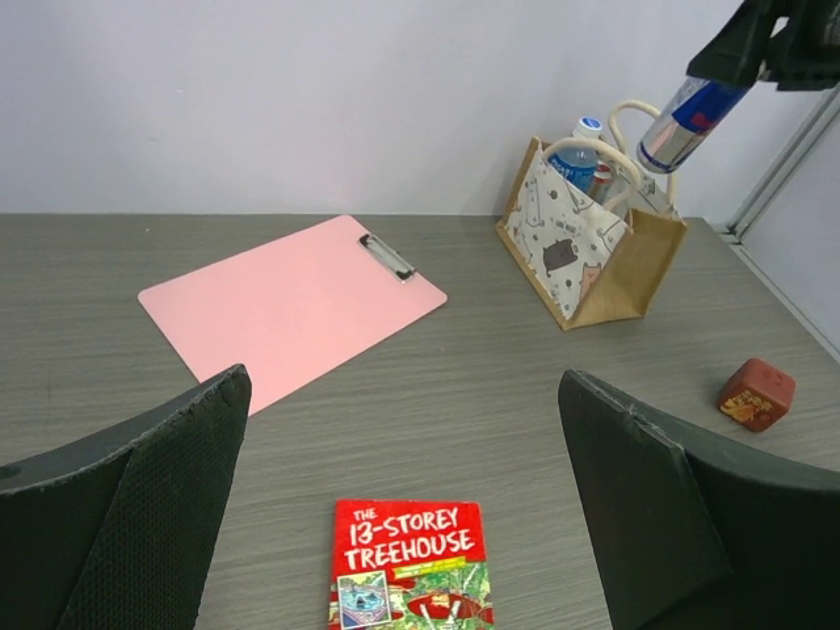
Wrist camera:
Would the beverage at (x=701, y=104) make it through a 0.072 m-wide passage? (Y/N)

Y.

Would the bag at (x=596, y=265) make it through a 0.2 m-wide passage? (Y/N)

N.

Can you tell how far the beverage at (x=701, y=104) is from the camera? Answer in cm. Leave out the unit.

45.5

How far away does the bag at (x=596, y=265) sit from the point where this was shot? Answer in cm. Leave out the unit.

62.6

